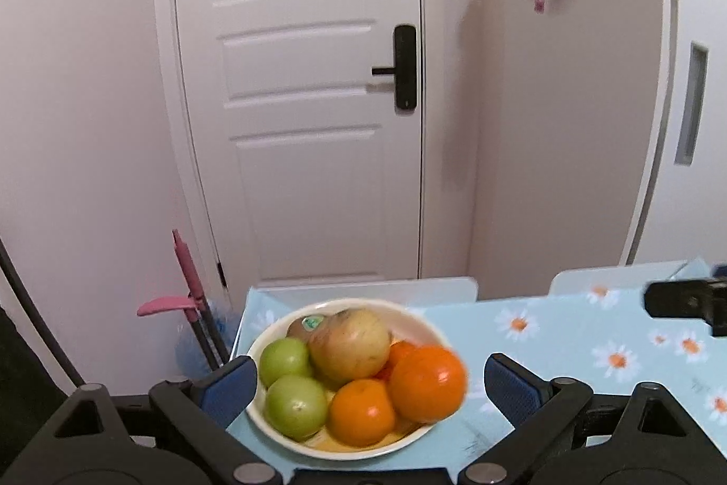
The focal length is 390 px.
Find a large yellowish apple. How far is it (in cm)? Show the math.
Pixel: (350, 346)
Edge pixels: (309, 358), (392, 333)
Size in the image = √((392 - 309)² + (358 - 333)²) = 87 px
True size ≈ 7.6 cm
Distance = focal length × true size / size in the image = 390 × 7.6 / 87 = 34.1 cm
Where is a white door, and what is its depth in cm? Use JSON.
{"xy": [313, 117], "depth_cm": 116.8}
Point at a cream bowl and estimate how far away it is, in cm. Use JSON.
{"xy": [409, 324], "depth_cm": 41.5}
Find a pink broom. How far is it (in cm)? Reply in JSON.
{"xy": [188, 269], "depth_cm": 53.5}
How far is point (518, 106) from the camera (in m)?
0.89
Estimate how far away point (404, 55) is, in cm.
106.0
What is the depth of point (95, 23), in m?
0.62
